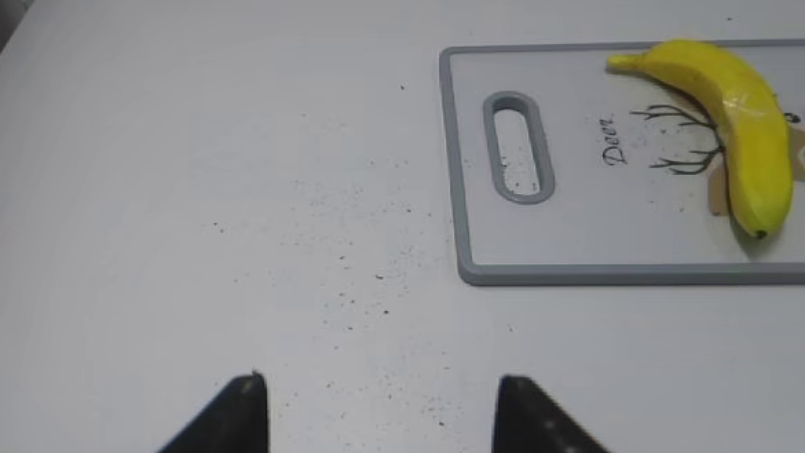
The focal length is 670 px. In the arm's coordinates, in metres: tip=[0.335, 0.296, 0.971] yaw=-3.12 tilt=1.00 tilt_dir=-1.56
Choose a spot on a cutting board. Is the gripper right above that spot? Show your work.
Cutting board: pixel (584, 269)
Spot straight below the gripper: below the image
Error right in the image ≈ 0.130 m
Error up in the image ≈ 0.185 m
Image right, in the arm's axes = (cos(yaw), sin(yaw)) = (cos(-3.12), sin(-3.12)) = (-1.000, -0.022)
Image up, in the arm's axes = (-sin(yaw), cos(yaw)) = (0.022, -1.000)
Move = error right · image right + error up · image up = 0.130 · (-1.000, -0.022) + 0.185 · (0.022, -1.000) = (-0.126, -0.188) m
Target = tip + move = (0.335, 0.296) + (-0.126, -0.188) = (0.209, 0.108) m
Length of the move = √((-0.126)² + (-0.188)²) = 0.226 m
Lined up (within 0.02 m)? 0.226 ≥ 0.02, so no
